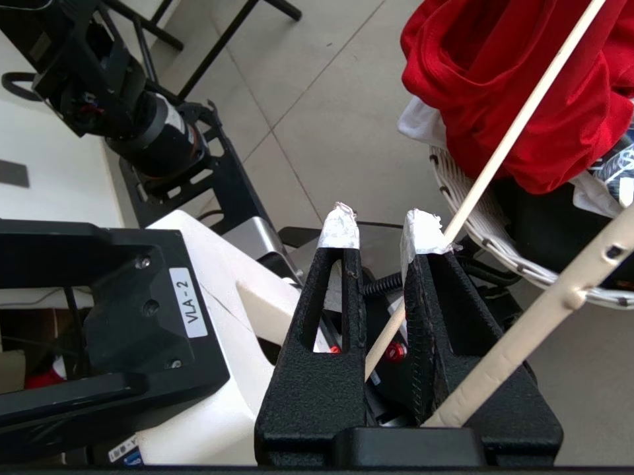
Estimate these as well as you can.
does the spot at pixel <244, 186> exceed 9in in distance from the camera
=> yes
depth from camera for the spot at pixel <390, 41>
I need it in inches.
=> approx. 36.8in
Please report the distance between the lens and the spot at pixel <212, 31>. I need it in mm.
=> approx. 1382mm
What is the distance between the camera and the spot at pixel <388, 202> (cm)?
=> approx. 89.6cm
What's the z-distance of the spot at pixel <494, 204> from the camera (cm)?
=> approx. 46.7cm
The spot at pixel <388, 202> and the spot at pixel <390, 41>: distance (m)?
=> approx. 0.359m
